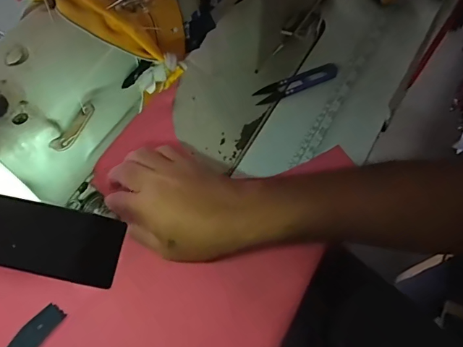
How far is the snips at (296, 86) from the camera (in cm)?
48.8
